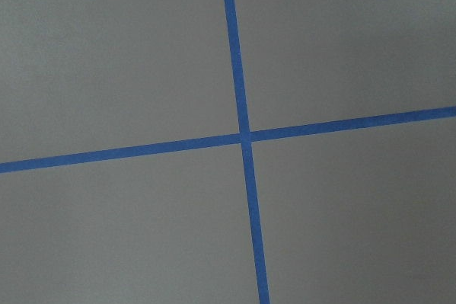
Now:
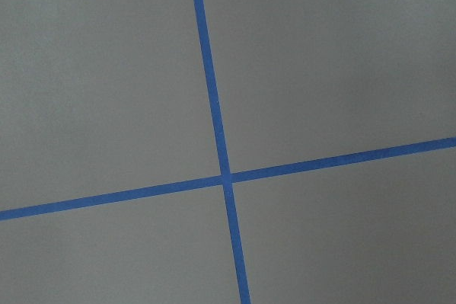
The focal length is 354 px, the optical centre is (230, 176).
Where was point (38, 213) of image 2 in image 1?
[43, 166]
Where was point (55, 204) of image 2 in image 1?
[61, 157]
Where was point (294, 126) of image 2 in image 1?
[321, 84]
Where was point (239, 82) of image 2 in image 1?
[263, 34]
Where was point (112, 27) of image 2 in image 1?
out of view
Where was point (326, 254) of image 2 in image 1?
[347, 220]
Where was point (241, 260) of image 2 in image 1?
[257, 223]
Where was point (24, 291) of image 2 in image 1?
[27, 248]
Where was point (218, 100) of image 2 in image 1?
[239, 53]
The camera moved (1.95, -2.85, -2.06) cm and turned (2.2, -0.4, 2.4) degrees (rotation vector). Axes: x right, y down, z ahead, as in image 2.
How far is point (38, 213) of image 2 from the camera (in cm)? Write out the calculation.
Same point in image 1: (43, 166)
Lens distortion: small
Corrected for the turn = (43, 166) rotated by (-2.2, 0.4, -2.4) degrees = (46, 187)
Shift in y = 187 - 213 = -26 px
Pixels from centre = 187 - 176 = 11 px
Depth = (focal length * move down - pixels from centre * move ahead) / shift = (354 * (-2.85) - 11 * (-2.06)) / (-26) = (-1008.9 - (-22.66)) / (-26) = -986.24 / (-26) = 37.9 cm
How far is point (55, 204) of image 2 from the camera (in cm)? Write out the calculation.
Same point in image 1: (61, 157)
Lens distortion: small
Corrected for the turn = (61, 157) rotated by (-2.2, 0.4, -2.4) degrees = (64, 178)
Shift in y = 178 - 204 = -26 px
Pixels from centre = 178 - 176 = 2 px
Depth = (focal length * move down - pixels from centre * move ahead) / shift = (354 * (-2.85) - 2 * (-2.06)) / (-26) = (-1008.9 - (-4.12)) / (-26) = -1004.78 / (-26) = 38.6 cm
